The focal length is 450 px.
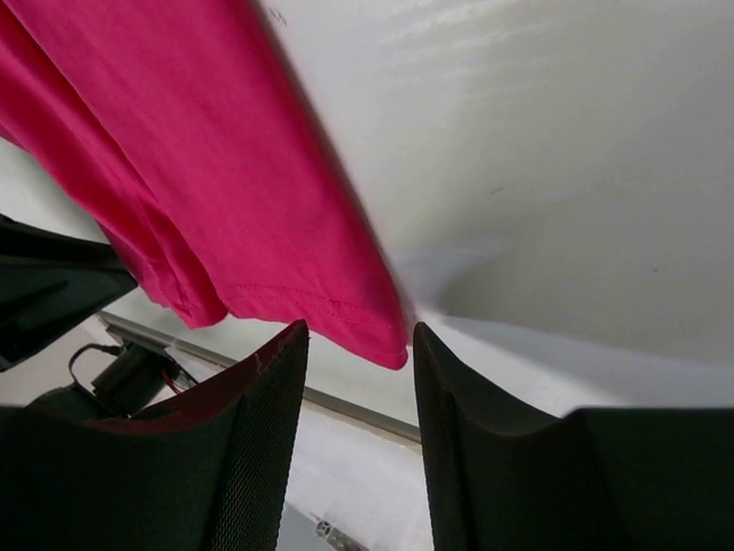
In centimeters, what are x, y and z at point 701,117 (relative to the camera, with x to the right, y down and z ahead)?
(5.2, -2.5, 7.2)

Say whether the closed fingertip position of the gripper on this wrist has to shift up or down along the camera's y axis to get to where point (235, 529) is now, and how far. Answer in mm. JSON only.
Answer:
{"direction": "down", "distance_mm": 25}

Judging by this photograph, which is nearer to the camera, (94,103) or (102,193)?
(94,103)

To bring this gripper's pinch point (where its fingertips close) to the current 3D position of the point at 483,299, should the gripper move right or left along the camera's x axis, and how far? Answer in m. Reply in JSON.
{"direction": "right", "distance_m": 0.037}

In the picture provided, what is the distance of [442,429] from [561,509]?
0.146 ft

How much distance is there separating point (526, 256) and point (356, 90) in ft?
0.190

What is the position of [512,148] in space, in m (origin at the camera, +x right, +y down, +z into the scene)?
(0.028, -0.026, 0.094)

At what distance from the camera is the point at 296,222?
15.2 centimetres

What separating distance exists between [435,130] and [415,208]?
26 mm

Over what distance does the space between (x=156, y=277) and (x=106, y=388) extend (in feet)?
0.969

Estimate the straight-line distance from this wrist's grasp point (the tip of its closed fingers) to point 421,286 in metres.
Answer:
0.025

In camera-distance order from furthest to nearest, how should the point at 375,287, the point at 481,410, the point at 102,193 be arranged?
the point at 102,193 → the point at 375,287 → the point at 481,410

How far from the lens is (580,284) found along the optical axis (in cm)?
10.9

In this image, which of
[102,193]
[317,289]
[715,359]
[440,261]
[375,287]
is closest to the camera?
[715,359]

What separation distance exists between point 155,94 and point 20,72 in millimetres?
86

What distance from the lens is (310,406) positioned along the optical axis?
11.86 inches

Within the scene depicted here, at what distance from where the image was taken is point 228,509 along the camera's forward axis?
0.071m

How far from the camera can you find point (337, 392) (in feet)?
0.885

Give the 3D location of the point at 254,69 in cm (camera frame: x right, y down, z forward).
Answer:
(-3.1, -5.2, 11.4)

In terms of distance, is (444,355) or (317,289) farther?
(317,289)

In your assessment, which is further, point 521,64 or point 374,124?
point 374,124

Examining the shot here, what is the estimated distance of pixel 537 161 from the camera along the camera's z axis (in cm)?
9.3

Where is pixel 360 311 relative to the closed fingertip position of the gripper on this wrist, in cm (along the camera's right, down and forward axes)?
(0.0, -0.5, 1.7)

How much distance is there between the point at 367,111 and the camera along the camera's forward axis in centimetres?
10.8

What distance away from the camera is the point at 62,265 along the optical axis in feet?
0.851

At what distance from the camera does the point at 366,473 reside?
345mm

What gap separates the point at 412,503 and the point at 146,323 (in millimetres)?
313
